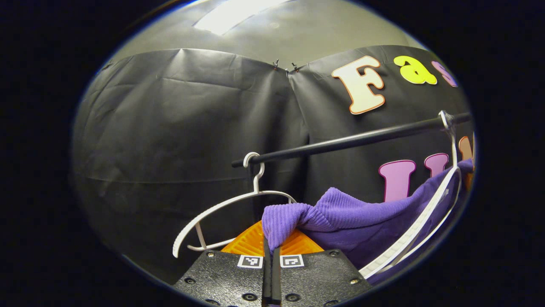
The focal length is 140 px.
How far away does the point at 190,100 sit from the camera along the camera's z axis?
336 mm

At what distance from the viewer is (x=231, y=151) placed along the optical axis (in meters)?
0.38

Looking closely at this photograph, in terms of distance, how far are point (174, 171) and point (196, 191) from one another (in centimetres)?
8.0

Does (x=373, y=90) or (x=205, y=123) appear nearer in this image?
(x=205, y=123)

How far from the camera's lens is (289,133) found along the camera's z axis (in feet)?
1.83

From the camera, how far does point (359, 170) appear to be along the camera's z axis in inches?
18.24

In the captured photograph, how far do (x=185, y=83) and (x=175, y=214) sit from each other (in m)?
0.46

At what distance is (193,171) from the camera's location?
30.0cm

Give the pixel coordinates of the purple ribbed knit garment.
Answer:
[340, 213]

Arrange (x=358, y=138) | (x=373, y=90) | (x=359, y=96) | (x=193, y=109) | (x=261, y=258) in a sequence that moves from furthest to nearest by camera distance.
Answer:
(x=359, y=96), (x=373, y=90), (x=193, y=109), (x=358, y=138), (x=261, y=258)

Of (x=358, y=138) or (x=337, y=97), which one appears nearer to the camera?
(x=358, y=138)

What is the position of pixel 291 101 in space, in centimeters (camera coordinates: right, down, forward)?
(9.7, -30.7, 65.7)

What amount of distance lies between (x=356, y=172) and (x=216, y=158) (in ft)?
1.68

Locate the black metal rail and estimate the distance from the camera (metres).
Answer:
(354, 140), 0.151 metres

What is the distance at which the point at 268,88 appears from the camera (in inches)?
23.12

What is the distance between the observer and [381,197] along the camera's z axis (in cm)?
38.2

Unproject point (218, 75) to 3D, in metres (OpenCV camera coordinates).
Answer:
(-0.214, -0.356, 0.435)

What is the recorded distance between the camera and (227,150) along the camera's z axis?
373mm

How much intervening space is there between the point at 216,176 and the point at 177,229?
0.20 m
